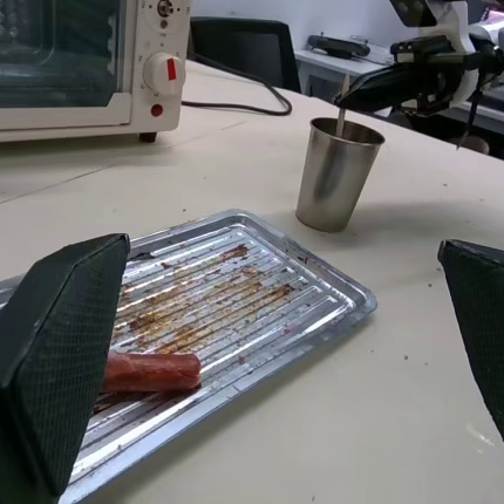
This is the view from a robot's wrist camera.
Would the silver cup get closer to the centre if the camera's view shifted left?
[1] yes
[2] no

[2]

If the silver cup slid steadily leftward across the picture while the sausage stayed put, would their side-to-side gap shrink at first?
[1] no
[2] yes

[2]

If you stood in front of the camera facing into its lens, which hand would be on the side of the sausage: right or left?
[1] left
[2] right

[2]

